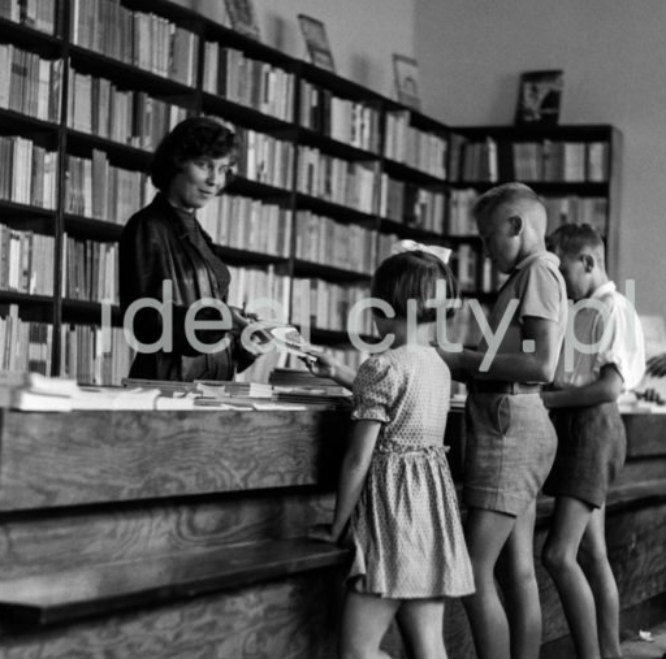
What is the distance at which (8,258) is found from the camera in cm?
529

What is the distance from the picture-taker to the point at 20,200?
5318 mm

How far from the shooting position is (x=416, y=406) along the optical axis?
9.63 feet

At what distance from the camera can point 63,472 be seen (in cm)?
238

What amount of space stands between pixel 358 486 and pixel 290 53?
5263mm

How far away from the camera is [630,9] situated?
8.74 meters

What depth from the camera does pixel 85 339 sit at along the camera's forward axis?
5713 millimetres

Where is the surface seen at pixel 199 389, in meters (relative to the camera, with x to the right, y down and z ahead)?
(-0.29, 0.13, 3.11)

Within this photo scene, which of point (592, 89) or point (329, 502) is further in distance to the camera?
point (592, 89)

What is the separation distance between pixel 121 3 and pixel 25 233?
1203 millimetres

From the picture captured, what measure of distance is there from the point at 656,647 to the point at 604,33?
4691 millimetres

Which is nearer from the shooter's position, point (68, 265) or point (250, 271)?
point (68, 265)

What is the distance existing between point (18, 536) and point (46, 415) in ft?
0.71

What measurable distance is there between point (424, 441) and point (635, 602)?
262 cm

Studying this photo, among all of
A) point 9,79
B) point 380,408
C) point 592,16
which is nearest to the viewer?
point 380,408

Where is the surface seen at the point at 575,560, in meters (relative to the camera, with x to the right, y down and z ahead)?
(0.68, 0.65, 4.01)

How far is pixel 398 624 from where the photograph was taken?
299cm

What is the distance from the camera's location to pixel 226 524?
2.95m

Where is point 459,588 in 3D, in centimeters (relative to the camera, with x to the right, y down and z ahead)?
(26, 52, 290)

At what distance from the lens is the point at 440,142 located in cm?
870

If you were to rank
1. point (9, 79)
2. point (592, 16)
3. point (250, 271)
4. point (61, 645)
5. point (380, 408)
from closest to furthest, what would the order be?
point (61, 645) < point (380, 408) < point (9, 79) < point (250, 271) < point (592, 16)

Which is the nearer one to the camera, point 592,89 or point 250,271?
point 250,271

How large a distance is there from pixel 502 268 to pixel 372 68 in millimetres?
5338
